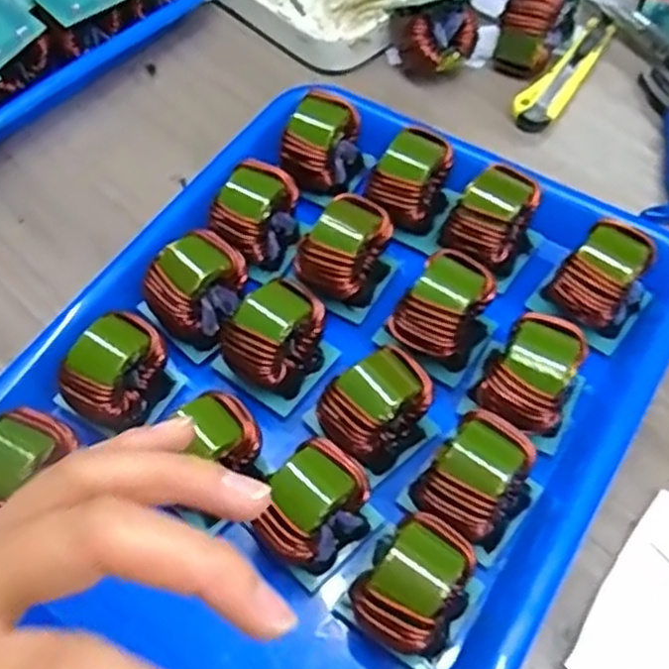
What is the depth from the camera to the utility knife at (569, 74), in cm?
46.8
